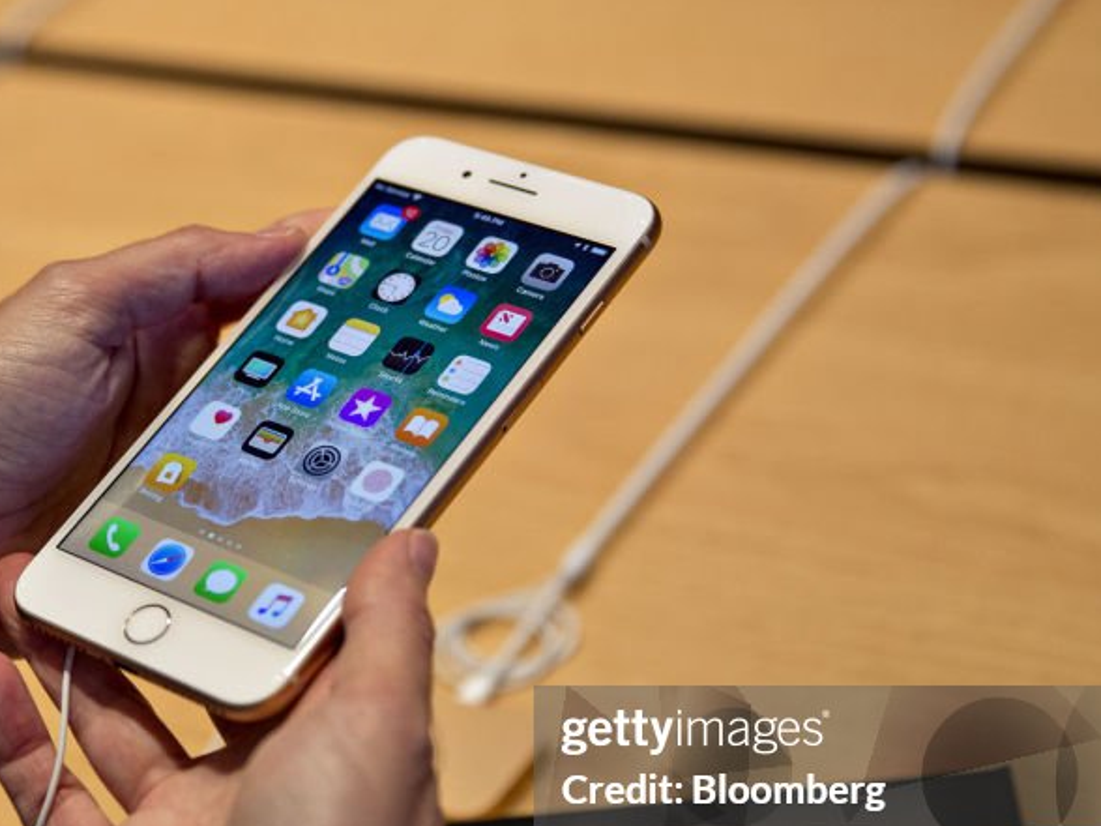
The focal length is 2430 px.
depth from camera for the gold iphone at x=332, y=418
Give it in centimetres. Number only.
58.3

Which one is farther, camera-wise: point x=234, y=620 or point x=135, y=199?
point x=135, y=199

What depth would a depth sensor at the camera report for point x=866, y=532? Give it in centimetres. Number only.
65.5

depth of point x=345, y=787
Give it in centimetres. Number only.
49.0

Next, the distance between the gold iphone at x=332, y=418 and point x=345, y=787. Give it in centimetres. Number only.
12.2

